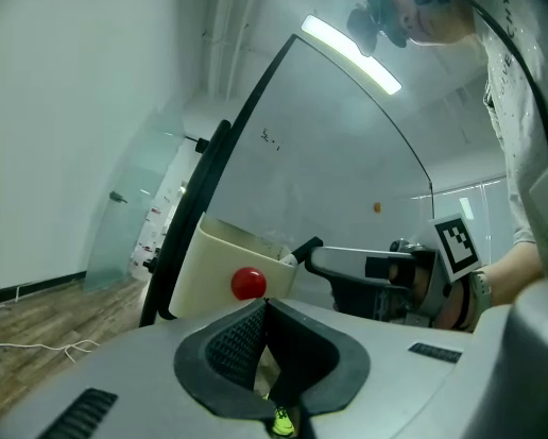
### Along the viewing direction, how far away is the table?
The camera can't see the table from here.

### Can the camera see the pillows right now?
nope

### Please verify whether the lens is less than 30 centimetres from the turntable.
I don't see the turntable anywhere in the frame.

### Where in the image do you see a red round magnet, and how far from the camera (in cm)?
(247, 285), 13.1 centimetres

